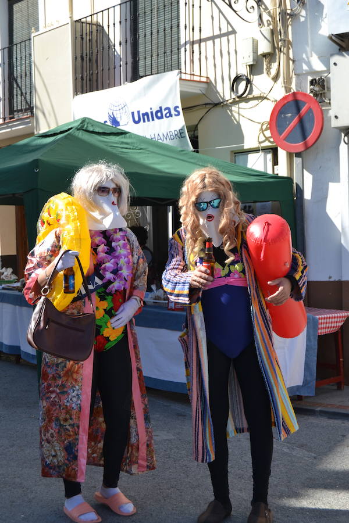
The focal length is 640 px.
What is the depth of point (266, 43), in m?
7.219
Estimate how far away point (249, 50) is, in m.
7.430
